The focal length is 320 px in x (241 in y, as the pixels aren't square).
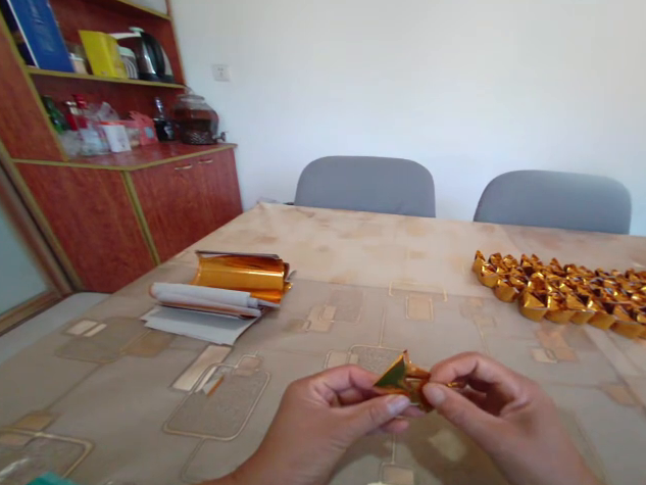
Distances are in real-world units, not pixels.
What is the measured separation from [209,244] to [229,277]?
19.6 cm

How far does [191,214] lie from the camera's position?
1601 mm

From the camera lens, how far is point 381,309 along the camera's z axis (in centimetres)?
44.9

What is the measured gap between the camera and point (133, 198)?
1.278 meters

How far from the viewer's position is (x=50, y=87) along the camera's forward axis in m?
1.266

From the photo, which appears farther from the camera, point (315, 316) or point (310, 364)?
point (315, 316)

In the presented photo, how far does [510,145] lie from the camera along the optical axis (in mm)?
1403

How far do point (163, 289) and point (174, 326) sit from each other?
2.42 inches

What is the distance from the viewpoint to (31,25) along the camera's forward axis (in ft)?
3.583

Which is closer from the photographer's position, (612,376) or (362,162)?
(612,376)

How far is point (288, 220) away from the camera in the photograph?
0.783 metres

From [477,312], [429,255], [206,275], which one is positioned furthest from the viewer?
[429,255]

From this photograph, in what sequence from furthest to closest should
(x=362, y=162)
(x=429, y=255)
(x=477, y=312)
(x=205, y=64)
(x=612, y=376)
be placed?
(x=205, y=64) > (x=362, y=162) > (x=429, y=255) > (x=477, y=312) > (x=612, y=376)

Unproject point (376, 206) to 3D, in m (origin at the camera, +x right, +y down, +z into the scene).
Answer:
(0.155, -0.138, 0.900)

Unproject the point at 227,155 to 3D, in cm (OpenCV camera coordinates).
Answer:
(-51.1, -63.7, 184.2)

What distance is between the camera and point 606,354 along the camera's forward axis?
35.6 cm

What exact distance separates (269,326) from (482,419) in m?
0.281

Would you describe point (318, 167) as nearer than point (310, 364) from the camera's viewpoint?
No

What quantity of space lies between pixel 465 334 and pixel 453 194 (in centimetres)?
130.8

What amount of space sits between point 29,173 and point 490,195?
1571mm

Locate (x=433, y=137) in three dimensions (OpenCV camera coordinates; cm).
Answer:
(52.2, -66.7, 144.6)

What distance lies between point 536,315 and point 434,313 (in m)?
0.145

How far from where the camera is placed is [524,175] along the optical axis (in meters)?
0.779
